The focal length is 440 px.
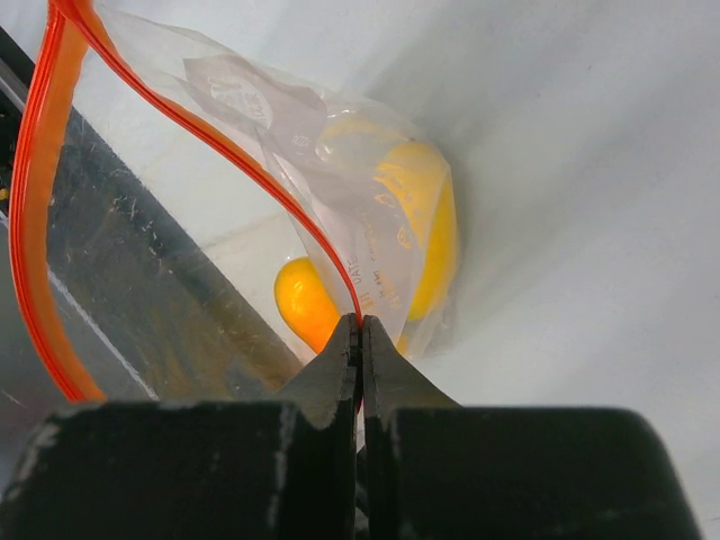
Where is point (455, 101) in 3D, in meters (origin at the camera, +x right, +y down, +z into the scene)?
(0.066, -0.120, 0.324)

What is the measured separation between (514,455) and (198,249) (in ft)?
1.384

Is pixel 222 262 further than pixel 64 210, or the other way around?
pixel 64 210

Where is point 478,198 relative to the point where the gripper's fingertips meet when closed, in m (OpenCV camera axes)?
(0.086, -0.068, 0.182)

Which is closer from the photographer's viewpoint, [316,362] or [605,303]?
[316,362]

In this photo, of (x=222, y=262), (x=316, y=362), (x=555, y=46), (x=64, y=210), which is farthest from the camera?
(x=64, y=210)

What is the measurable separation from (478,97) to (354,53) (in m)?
0.100

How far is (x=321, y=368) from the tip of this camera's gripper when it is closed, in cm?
5.2

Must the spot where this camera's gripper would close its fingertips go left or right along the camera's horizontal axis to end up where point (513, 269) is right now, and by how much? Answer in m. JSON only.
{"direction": "right", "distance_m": 0.112}

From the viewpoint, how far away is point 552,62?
0.301 m

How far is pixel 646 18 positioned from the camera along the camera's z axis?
28.0 centimetres

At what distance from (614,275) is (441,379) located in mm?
153

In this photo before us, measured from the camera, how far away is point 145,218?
43.2 centimetres

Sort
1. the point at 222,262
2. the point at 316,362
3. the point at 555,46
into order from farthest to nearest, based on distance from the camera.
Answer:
the point at 222,262, the point at 555,46, the point at 316,362

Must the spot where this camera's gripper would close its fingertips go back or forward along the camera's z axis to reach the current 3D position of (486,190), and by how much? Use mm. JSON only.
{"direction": "forward", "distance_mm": 179}

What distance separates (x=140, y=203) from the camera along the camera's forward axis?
430 mm

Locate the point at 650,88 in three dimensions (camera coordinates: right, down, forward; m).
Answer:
(0.185, -0.115, 0.286)

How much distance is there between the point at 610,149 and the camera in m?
0.299

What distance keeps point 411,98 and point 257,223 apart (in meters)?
0.167

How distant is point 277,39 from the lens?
14.02 inches

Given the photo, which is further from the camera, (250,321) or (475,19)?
(250,321)

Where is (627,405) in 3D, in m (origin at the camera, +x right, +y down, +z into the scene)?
(0.193, 0.102, 0.324)

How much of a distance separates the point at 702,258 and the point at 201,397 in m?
0.440

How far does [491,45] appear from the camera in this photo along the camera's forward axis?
1.018 ft

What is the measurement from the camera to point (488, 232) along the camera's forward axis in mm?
333

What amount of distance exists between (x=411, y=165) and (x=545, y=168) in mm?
150

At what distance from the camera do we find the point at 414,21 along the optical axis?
1.060ft
